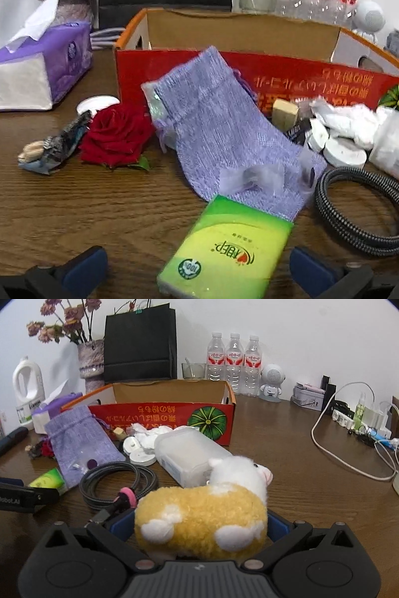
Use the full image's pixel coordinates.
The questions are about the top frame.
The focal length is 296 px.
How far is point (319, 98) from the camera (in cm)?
23.9
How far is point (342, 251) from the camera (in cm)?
16.6
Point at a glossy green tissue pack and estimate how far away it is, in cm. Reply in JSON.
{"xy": [225, 263], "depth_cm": 13.6}
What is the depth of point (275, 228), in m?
0.15
